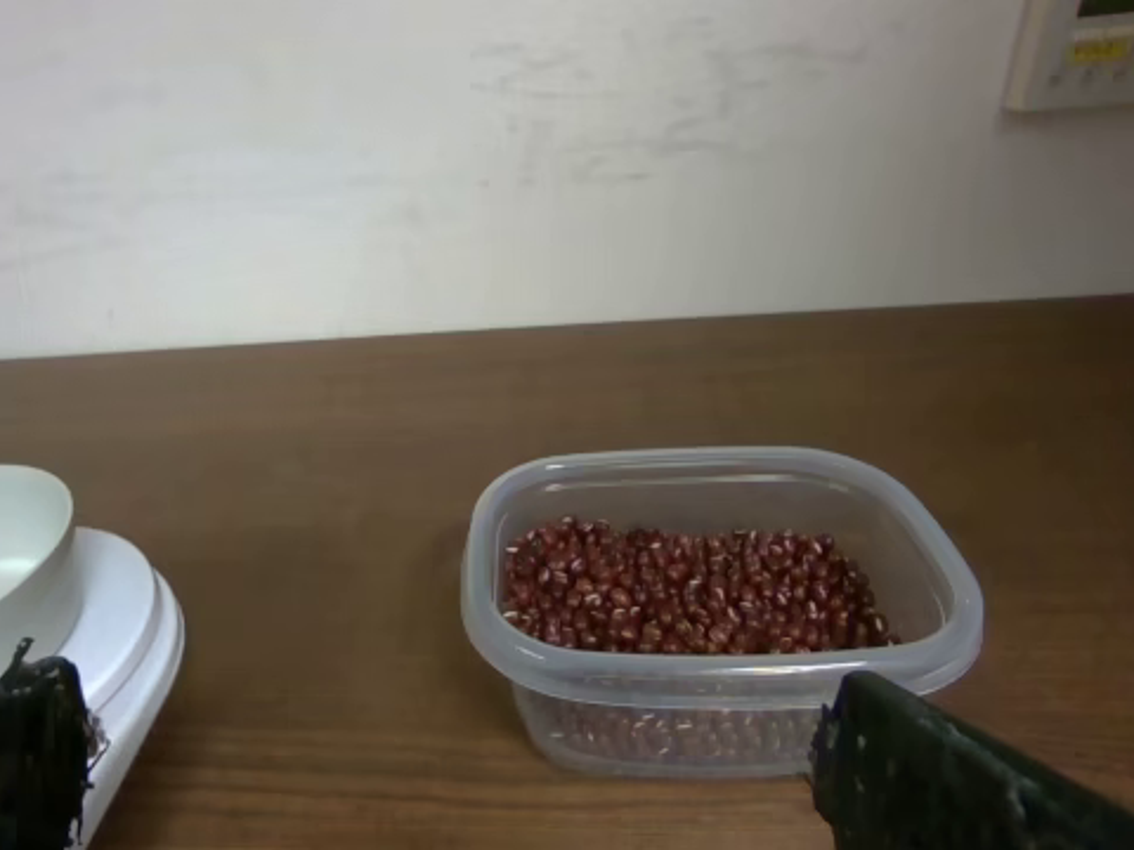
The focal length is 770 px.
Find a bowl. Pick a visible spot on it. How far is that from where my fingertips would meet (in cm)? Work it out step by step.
Where the fingertips would meet: pixel (461, 705), depth ≈ 9.5 cm
Bowl: pixel (646, 716), depth ≈ 23.9 cm
Forward = object depth - fingertip depth = 23.9 - 9.5 = 14.4 cm
Right of the fingertips ≈ 5.7 cm
Down from the fingertips ≈ 5.7 cm
Distance = sqrt(forward^2 + right^2 + down^2) = sqrt(14.4^2 + 5.7^2 + 5.7^2) = 16.5 cm
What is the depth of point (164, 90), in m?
0.549
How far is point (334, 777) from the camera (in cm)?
27.9
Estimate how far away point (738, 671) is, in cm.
21.4
